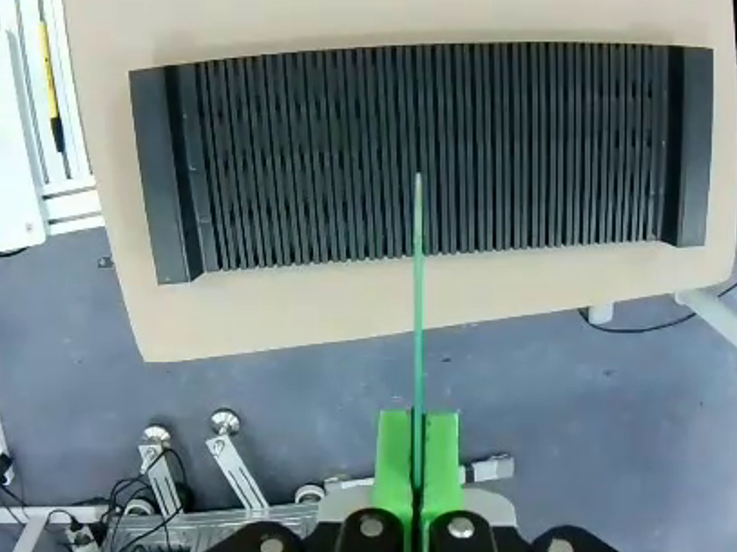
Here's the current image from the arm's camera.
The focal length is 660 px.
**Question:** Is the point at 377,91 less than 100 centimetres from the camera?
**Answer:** Yes.

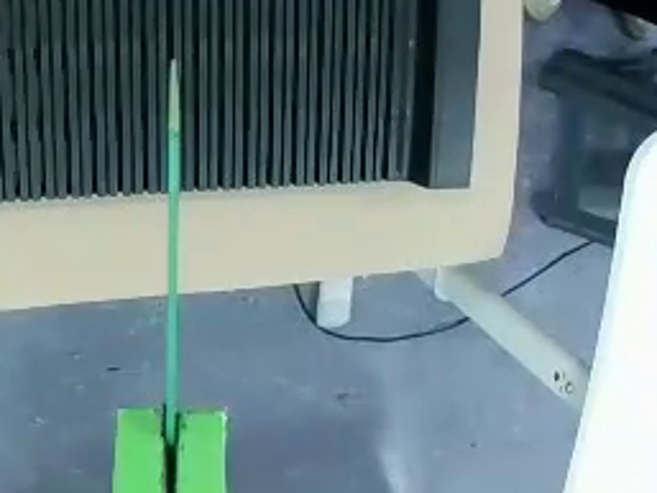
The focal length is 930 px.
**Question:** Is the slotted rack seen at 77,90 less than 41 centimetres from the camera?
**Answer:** No.

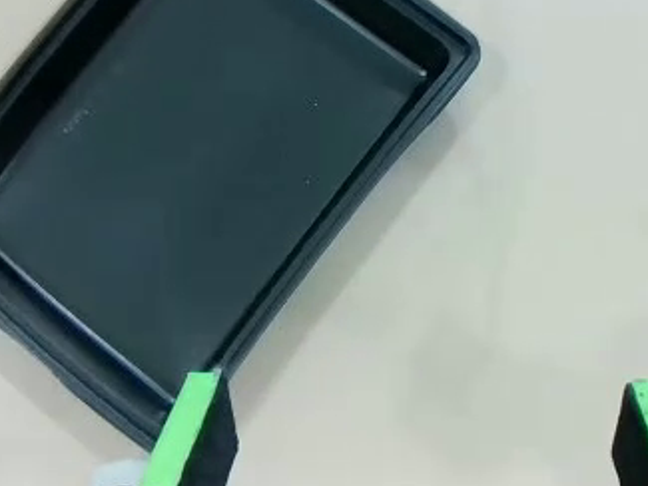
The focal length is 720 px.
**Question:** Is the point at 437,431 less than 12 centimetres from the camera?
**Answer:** No.

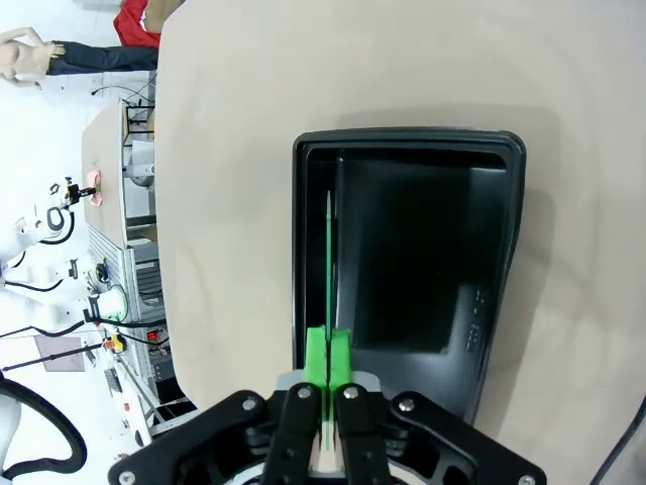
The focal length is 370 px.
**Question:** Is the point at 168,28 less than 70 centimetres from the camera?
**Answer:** Yes.

